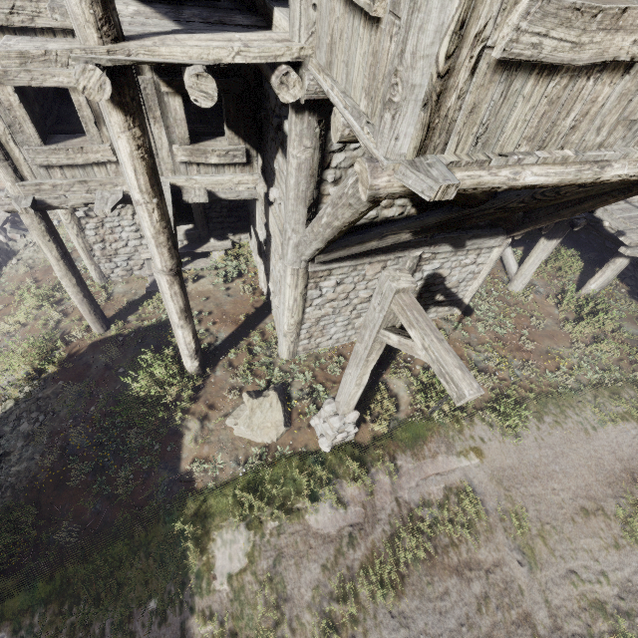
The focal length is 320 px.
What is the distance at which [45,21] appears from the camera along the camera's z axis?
14.6 ft

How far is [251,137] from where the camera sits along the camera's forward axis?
6.45m

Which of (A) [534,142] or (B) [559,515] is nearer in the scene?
(A) [534,142]

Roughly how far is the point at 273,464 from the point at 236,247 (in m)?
7.12

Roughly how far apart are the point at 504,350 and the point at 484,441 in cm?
283

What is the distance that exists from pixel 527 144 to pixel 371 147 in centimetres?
142

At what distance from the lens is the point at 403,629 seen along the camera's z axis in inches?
201

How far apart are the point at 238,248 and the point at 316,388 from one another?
19.4 ft

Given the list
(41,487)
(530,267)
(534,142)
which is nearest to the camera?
(534,142)

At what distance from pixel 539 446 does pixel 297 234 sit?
22.3ft

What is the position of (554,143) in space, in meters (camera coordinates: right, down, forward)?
(2.10, -1.57, 2.84)

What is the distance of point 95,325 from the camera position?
8.81m

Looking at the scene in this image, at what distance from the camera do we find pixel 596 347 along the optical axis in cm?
859

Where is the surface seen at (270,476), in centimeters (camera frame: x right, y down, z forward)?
(-99, 320, 650)

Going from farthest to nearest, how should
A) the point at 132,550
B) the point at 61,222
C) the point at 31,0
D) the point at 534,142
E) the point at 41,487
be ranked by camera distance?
the point at 61,222
the point at 41,487
the point at 132,550
the point at 31,0
the point at 534,142

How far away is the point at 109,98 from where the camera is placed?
3188mm

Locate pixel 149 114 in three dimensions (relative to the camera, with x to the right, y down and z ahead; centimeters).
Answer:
(-300, -362, 564)

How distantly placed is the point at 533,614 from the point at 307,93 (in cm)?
842

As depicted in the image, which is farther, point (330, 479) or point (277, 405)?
point (277, 405)

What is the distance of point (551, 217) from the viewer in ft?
19.5

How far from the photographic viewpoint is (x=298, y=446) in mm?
6977

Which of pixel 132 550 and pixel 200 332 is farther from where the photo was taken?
pixel 200 332

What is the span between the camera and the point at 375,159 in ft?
8.13
